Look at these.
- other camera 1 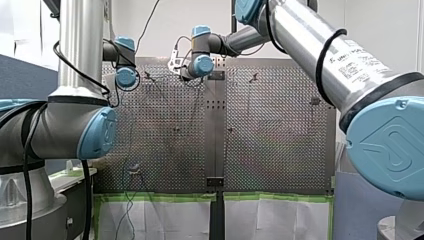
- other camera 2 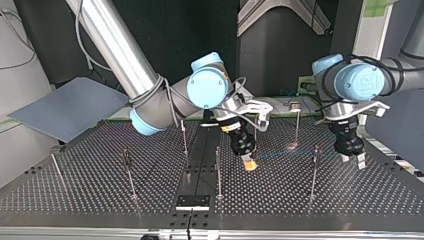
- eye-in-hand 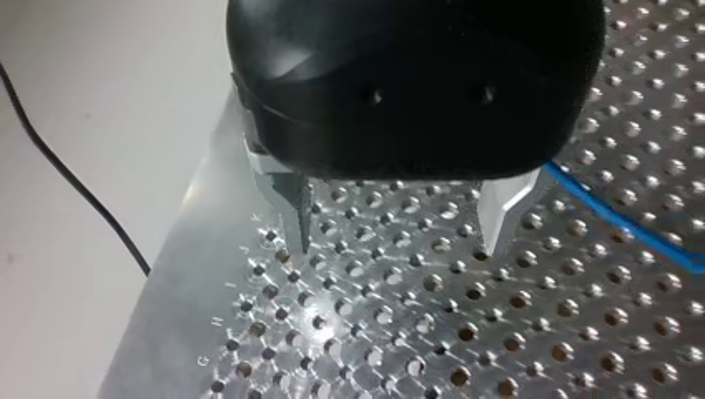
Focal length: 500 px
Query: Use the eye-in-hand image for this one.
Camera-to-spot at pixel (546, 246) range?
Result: 24.2 cm
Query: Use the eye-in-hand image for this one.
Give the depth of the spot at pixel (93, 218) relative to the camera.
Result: 93.6 cm
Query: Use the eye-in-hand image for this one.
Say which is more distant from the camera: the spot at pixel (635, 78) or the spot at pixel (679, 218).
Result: the spot at pixel (635, 78)
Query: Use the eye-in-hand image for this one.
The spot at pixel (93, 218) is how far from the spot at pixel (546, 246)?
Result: 90.3 cm
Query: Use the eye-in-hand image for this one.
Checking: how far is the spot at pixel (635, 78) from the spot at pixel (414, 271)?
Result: 15.6 cm
